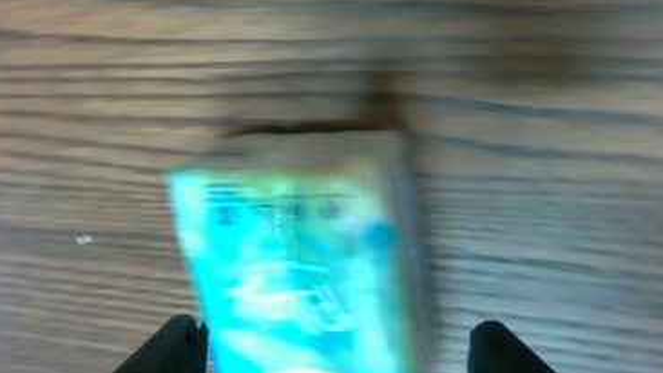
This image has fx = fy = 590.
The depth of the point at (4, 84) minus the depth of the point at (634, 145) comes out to 40 millimeters.
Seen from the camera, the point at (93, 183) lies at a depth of 172 millimeters.
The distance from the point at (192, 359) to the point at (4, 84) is 117 millimeters.
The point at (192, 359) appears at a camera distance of 92 millimeters.
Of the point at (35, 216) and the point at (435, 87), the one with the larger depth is the point at (35, 216).
